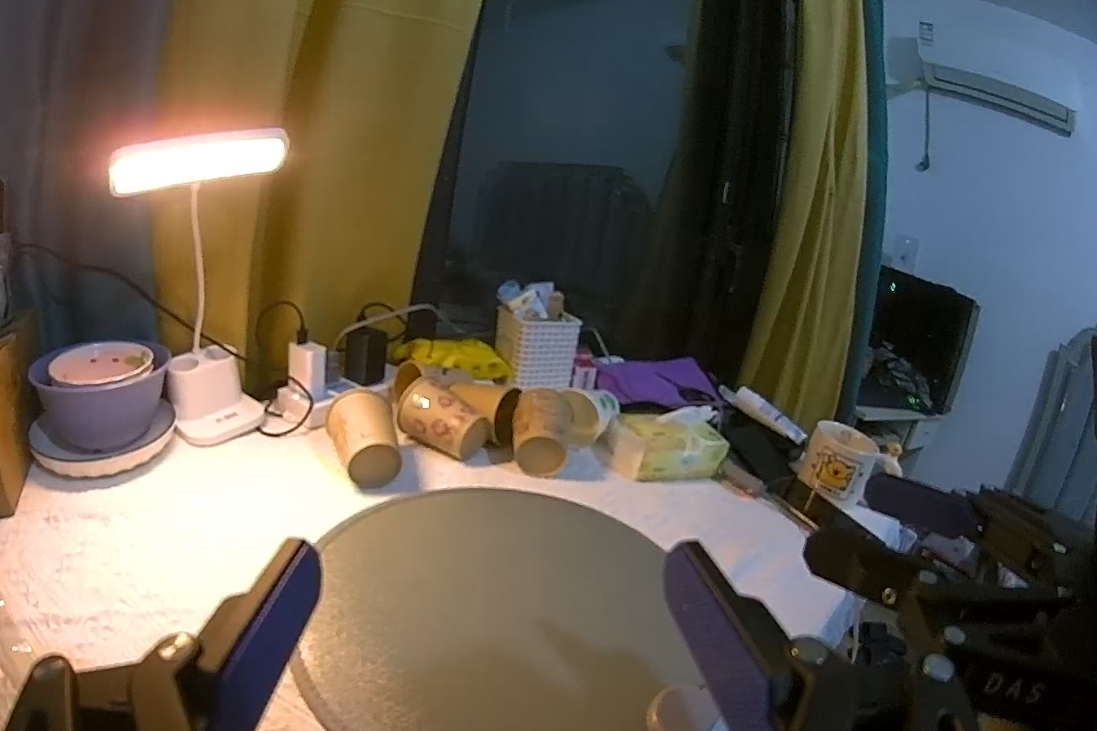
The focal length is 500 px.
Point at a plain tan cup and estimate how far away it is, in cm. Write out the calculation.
Position in the image: (358, 420)
Edge pixels: (334, 445), (395, 432)
Apparent size = sqrt((395 - 334)**2 + (445 - 432)**2) = 62 px
True size ~ 6.0 cm
Distance from the camera = focal length * true size / apparent size = 500 * 6.0 / 62 = 48.4 cm
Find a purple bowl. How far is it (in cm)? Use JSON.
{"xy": [91, 416], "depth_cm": 35.5}
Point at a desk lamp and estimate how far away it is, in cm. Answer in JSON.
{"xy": [213, 409], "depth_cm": 50.5}
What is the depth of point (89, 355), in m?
0.419
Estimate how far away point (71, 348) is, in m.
0.400
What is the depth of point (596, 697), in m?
0.268
